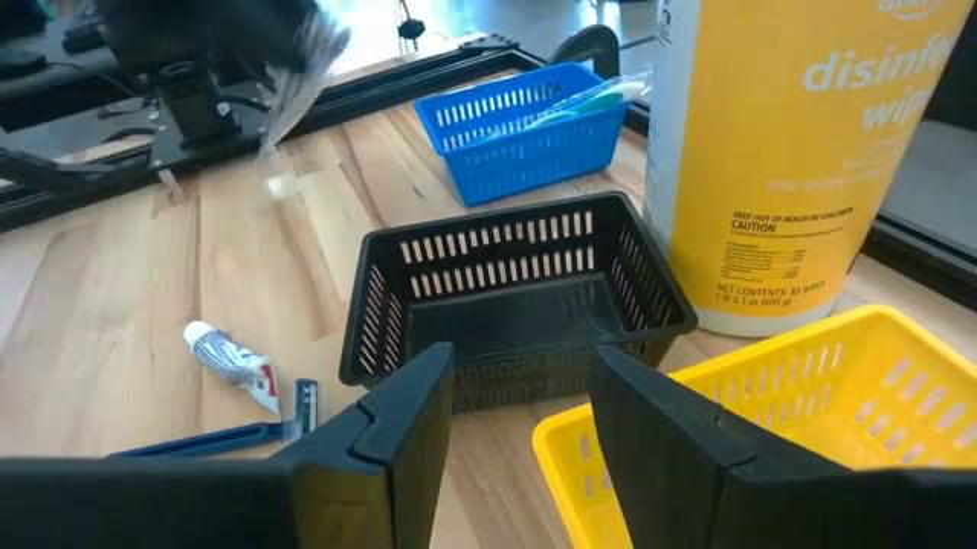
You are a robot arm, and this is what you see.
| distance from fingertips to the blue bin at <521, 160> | 29.1 centimetres |
